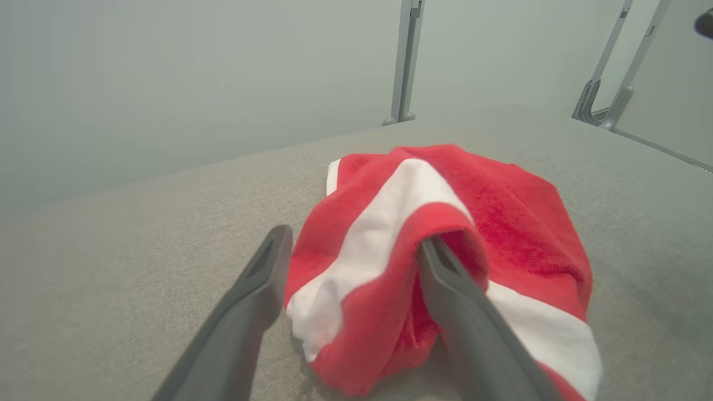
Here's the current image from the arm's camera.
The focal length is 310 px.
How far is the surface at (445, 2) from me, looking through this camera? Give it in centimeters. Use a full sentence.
The distance between the lens and the surface at (445, 2) is 73.7 cm.

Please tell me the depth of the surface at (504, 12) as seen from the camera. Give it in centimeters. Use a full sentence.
The distance between the lens and the surface at (504, 12) is 83.6 cm.

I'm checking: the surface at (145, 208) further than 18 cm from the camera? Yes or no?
Yes

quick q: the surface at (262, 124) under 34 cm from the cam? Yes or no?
No

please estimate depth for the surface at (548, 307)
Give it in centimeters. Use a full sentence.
The surface at (548, 307) lies at roughly 14.5 cm from the camera.

